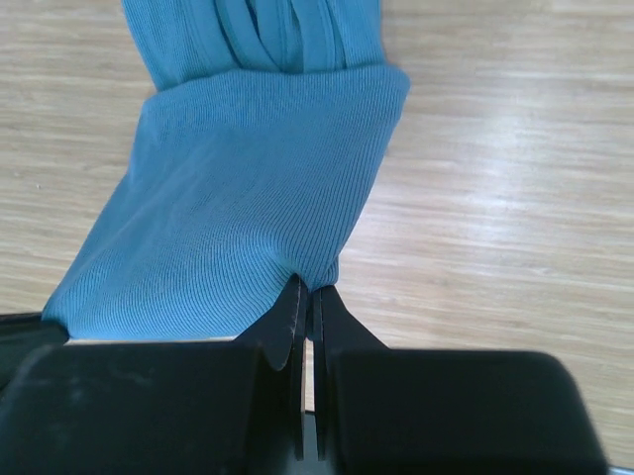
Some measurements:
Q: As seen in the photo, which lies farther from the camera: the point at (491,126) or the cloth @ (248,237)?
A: point at (491,126)
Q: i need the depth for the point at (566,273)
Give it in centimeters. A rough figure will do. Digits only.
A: 26
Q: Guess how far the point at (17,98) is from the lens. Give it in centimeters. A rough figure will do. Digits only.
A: 29
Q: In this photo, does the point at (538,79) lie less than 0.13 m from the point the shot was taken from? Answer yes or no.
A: no
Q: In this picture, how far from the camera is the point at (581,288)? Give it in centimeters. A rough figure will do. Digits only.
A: 27
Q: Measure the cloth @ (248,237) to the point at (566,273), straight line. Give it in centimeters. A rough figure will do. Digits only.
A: 23
